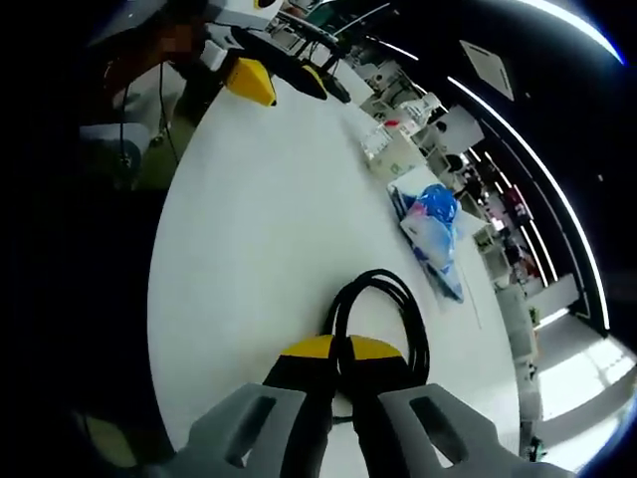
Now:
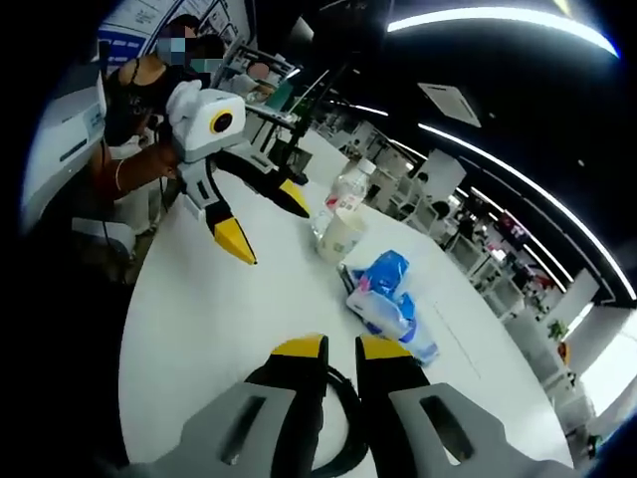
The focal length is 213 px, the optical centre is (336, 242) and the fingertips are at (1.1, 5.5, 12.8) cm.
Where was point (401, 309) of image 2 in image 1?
[451, 241]
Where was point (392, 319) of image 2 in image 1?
[442, 248]
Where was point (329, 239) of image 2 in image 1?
[387, 158]
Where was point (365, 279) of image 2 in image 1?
[421, 204]
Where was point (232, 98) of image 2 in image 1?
out of view
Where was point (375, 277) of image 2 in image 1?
[431, 205]
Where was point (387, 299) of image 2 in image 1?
[445, 227]
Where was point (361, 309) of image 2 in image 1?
[415, 232]
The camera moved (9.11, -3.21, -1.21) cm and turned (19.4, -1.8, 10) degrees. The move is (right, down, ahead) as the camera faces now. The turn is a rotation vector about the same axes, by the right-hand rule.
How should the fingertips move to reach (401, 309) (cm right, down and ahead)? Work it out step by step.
Same point in image 1: (451, 241)
Lens distortion: too large to triangulate
Depth ≈ 27.8 cm
Right of the camera ≈ 9.0 cm
Down from the camera ≈ 9.3 cm
From the fingertips = (right, down, depth) - fingertips = (9.0, 9.3, 27.8) - (1.1, 5.5, 12.8) = (7.9, 3.8, 15.0) cm
Would the fingertips close on that exact spot? no
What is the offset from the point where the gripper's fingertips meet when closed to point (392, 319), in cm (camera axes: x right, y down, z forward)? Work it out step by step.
Same point in image 1: (442, 248)
Lens distortion: too large to triangulate
Depth ≈ 27.6 cm
Right of the camera ≈ 7.8 cm
Down from the camera ≈ 10.7 cm
From the fingertips = (right, down, depth) - fingertips = (7.8, 10.7, 27.6) - (1.1, 5.5, 12.8) = (6.7, 5.2, 14.8) cm
Would the fingertips close on that exact spot? no
